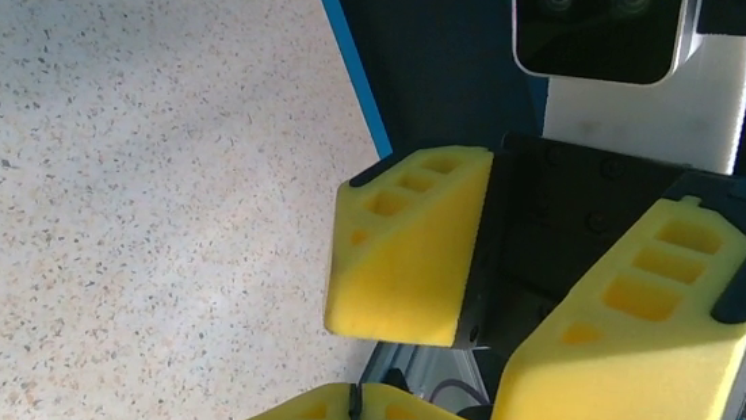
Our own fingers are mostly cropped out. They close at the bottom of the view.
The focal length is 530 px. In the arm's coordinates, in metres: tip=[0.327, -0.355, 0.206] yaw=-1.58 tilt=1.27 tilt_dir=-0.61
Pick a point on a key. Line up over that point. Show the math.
Key: at (352, 413)
Spot straight below the gripper: (356, 413)
Gap right in the picture ≈ -0.015 m
Gap up in the picture ≈ -0.002 m
Picture right, in the arm's axes = (cos(yaw), sin(yaw)) = (cos(-1.58), sin(-1.58)) = (-0.009, -1.000)
Picture up, in the arm's axes = (-sin(yaw), cos(yaw)) = (1.000, -0.009)
Move = gap right * picture right + gap up * picture up = -0.015 * (-0.009, -1.000) + (-0.002) * (1.000, -0.009) = (-0.002, 0.015) m
Goal = tip + move = (0.327, -0.355) + (-0.002, 0.015) = (0.325, -0.340) m
Distance to move = sqrt((-0.002)^2 + 0.015^2) = 0.015 m
Lined up before the move (within 0.02 m)? 0.015 < 0.02, so yes
